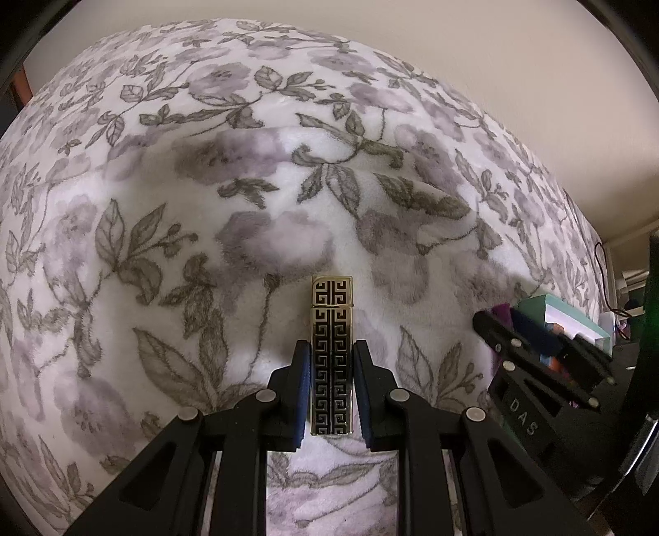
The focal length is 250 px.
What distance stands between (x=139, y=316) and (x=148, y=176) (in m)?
0.091

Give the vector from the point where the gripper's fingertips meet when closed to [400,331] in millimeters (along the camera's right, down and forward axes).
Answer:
(44, -6, 15)

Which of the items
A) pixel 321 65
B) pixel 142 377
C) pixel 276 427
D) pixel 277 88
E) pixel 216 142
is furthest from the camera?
pixel 321 65

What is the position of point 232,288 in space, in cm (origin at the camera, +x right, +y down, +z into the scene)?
(-5.1, 0.3, 12.8)

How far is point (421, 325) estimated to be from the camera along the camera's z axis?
15.0 centimetres

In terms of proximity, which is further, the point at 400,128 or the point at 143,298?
the point at 400,128

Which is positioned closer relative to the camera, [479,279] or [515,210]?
[479,279]

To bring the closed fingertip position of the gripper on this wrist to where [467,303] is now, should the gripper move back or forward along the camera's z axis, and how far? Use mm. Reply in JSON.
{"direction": "forward", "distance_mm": 32}

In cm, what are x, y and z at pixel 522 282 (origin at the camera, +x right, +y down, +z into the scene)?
(17.9, -0.1, 18.3)

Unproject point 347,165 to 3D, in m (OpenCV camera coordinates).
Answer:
(0.013, -0.081, 0.162)

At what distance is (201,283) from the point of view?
0.124m

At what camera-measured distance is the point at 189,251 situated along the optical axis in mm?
126

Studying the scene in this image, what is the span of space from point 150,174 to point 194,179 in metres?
0.035

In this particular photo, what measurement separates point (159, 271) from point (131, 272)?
0.064ft

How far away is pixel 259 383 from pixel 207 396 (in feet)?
0.096

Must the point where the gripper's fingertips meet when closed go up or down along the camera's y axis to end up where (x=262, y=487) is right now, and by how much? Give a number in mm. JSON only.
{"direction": "down", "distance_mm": 17}

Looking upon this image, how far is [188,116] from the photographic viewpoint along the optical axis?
0.145 m

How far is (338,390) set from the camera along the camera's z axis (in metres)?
0.117

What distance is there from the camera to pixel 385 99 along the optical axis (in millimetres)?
198

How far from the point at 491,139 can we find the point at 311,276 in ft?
0.985

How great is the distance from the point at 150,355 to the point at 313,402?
0.296 feet

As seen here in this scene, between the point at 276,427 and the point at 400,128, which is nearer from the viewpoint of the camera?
the point at 276,427

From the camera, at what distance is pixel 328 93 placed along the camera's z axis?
181mm

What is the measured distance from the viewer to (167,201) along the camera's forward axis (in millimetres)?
128

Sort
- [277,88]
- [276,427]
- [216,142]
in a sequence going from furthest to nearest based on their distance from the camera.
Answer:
[277,88]
[216,142]
[276,427]

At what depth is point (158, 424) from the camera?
9.9cm

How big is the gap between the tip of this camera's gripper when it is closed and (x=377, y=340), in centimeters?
3.0
